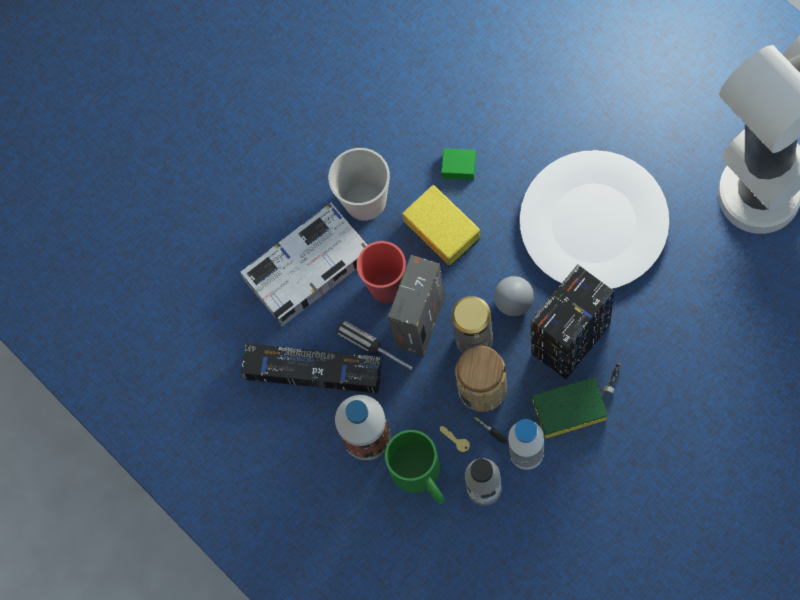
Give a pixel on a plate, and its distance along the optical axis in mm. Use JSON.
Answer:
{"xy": [594, 217], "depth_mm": 2695}

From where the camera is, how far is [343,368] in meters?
2.620

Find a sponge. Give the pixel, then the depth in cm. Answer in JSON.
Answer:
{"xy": [569, 407], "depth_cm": 259.1}

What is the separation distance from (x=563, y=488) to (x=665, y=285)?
33.1 cm

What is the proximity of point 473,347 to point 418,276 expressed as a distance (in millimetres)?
123

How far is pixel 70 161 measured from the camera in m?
2.786

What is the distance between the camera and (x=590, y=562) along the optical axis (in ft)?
8.371

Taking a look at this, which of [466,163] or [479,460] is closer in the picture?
[479,460]

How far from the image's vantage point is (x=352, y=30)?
281.6 cm

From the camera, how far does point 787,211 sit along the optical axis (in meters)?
2.644

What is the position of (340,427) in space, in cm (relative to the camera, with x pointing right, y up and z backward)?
(-8.1, -17.3, -251.6)

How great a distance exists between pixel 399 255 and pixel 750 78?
0.585m

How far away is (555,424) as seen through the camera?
258.5 centimetres

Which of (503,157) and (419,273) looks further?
(503,157)

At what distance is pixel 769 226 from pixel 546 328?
0.393 meters

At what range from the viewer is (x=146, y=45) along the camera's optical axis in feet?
9.297

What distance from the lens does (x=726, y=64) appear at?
2.755 m

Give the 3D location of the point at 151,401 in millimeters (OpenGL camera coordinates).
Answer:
(-357, -146, -2665)

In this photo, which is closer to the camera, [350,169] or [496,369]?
[496,369]
